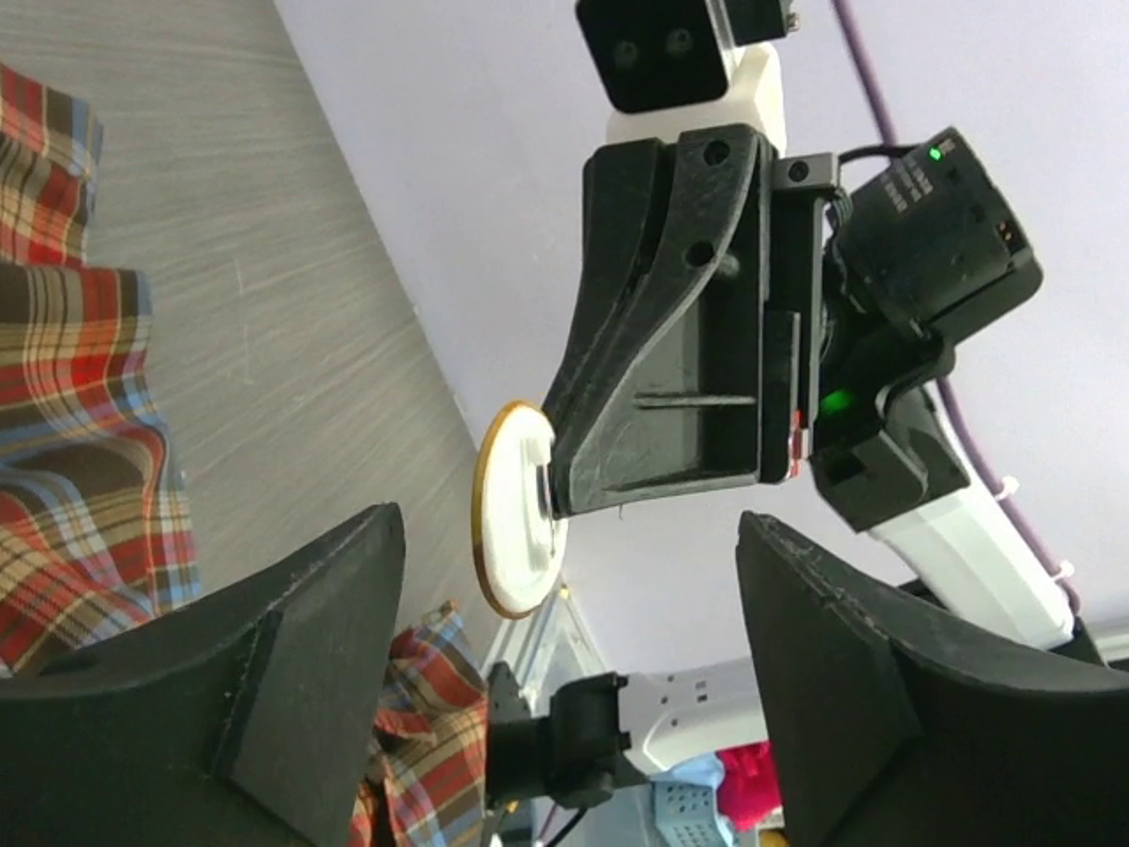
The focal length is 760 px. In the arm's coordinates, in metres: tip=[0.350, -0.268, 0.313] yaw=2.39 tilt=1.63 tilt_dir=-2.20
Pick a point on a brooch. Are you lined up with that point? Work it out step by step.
Brooch: at (517, 512)
Where the gripper would land if it went straight down: (525, 532)
Offset right in the image ≈ -0.004 m
Offset up in the image ≈ 0.002 m
Image right, in the arm's axes = (cos(yaw), sin(yaw)) = (cos(2.39), sin(2.39)) = (-0.731, 0.683)
Image up, in the arm's axes = (-sin(yaw), cos(yaw)) = (-0.683, -0.731)
Move = offset right * image right + offset up * image up = -0.004 * (-0.731, 0.683) + 0.002 * (-0.683, -0.731) = (0.002, -0.004) m
Goal = tip + move = (0.350, -0.268) + (0.002, -0.004) = (0.352, -0.272) m
Distance to move = sqrt(0.002^2 + (-0.004)^2) = 0.004 m
Lined up (within 0.02 m)? 0.004 < 0.02, so yes
